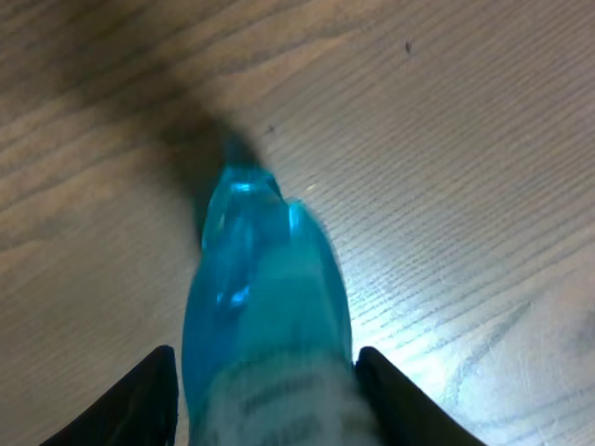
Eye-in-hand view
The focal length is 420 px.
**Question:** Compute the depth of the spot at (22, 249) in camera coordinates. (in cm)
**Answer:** Approx. 19.6 cm.

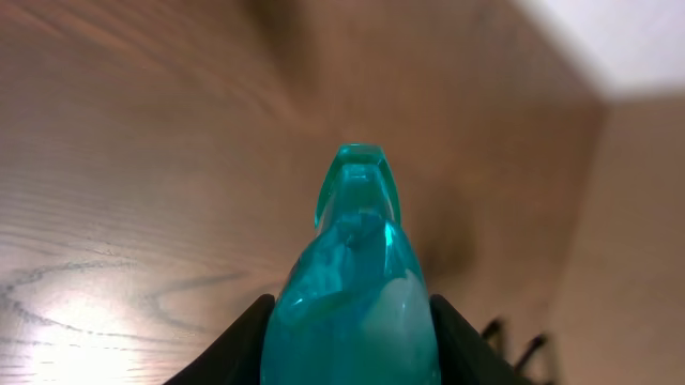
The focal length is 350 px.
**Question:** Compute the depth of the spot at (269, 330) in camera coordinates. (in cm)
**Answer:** Approx. 7.9 cm.

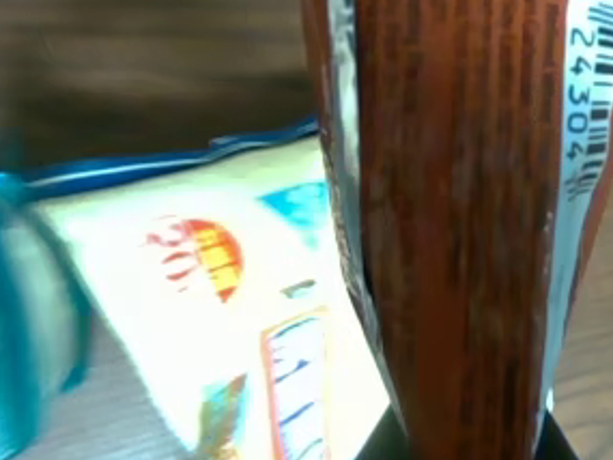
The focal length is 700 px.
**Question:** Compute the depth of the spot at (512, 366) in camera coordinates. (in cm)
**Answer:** Approx. 6.2 cm.

